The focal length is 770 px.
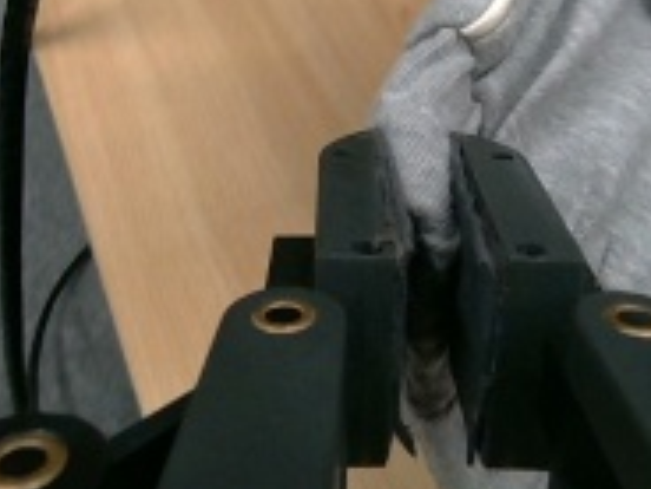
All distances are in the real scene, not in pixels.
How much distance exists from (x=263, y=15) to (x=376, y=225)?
23.7 cm

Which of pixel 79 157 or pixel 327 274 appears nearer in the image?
pixel 327 274

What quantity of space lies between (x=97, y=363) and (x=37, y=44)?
69.0 cm

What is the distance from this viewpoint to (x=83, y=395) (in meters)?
0.920

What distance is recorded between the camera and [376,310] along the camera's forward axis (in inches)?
3.16

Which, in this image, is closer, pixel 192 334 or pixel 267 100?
pixel 192 334

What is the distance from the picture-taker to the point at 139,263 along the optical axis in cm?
24.3

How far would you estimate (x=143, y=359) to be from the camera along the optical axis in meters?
0.225

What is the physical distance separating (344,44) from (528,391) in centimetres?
22.8

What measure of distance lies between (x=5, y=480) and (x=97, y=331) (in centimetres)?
93.9

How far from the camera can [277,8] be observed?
30.3 centimetres

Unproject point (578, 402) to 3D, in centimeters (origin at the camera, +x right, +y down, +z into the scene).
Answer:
(2.3, 1.4, 7.0)

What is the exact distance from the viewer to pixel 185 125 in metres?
0.272

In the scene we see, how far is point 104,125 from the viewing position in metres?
0.275

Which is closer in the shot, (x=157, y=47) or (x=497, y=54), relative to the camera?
(x=497, y=54)

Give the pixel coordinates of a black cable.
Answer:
(15, 51)

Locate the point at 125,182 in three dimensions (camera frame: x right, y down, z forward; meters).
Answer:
(-0.067, -0.021, 0.260)

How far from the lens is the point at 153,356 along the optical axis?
0.739ft
